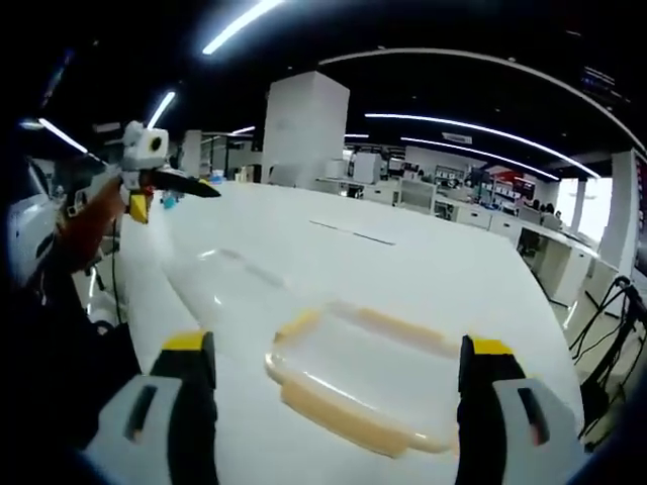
**Question:** Point to any box.
**Answer:** <217, 288>

